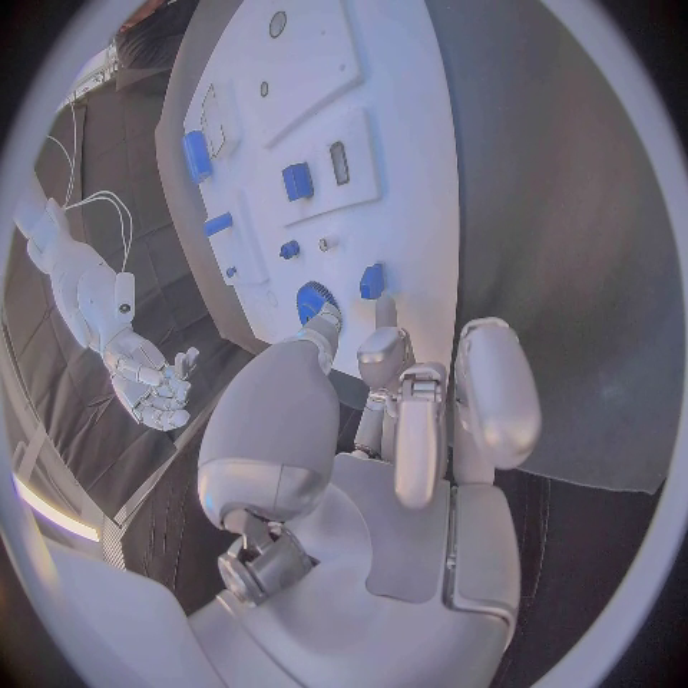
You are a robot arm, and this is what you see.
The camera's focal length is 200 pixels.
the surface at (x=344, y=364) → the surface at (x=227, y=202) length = 24.7 centimetres.
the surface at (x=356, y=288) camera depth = 17.8 centimetres.
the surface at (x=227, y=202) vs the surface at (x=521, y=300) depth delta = 11.5 centimetres.
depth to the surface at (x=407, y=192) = 10.9 centimetres.
